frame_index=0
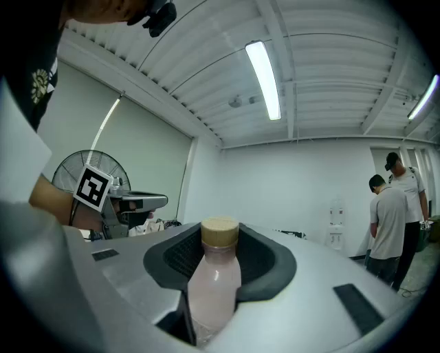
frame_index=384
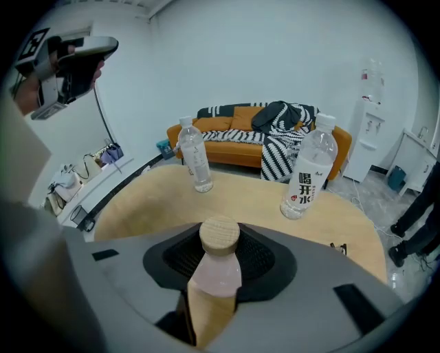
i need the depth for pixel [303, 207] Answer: I'd say 19 cm.
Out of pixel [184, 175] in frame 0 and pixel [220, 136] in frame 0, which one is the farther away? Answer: I'd go with pixel [220, 136] in frame 0.
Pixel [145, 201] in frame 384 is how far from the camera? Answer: Close to 35 cm.
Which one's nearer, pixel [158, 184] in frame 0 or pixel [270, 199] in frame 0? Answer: Pixel [158, 184] in frame 0 is closer to the camera.
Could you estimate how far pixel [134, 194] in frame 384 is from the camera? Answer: It's roughly 39 cm from the lens.
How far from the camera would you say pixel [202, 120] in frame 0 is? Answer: Roughly 235 cm.
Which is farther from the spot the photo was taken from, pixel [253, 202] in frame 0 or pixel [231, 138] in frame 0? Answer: Pixel [231, 138] in frame 0 is deeper.
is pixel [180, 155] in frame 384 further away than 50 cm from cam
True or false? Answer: true
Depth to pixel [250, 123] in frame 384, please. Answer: Around 99 cm.
